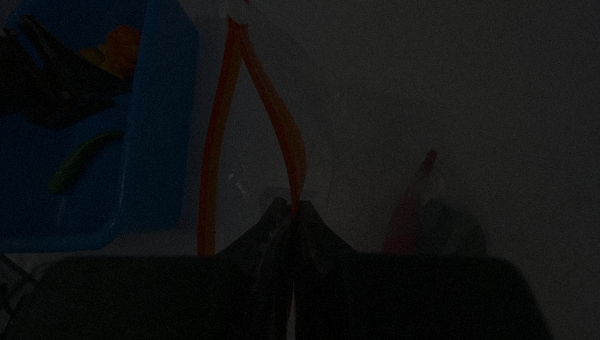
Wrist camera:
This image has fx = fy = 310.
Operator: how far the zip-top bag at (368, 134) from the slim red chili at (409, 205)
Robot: 9.5 cm.
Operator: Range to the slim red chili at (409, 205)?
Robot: 32.6 cm.
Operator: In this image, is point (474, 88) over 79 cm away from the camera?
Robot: No.
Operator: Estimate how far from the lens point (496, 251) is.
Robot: 29.0 cm.
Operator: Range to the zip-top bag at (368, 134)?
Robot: 36.4 cm.
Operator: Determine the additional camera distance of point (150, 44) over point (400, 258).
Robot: 32.2 cm.
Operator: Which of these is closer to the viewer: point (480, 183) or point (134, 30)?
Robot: Point (480, 183).
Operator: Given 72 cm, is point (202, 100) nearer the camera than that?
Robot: Yes.
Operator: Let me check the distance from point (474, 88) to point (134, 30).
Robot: 50.0 cm.
